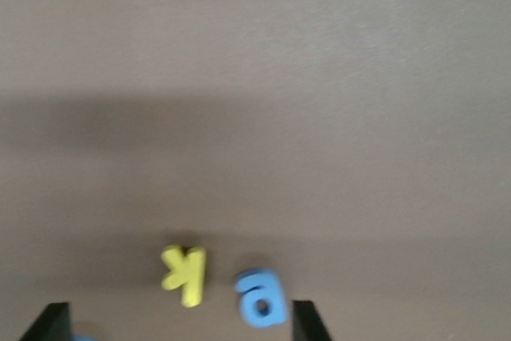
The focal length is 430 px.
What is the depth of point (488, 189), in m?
0.23
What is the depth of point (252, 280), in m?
0.24
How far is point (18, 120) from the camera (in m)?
0.24
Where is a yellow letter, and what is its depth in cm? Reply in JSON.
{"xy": [186, 273], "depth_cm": 24.3}
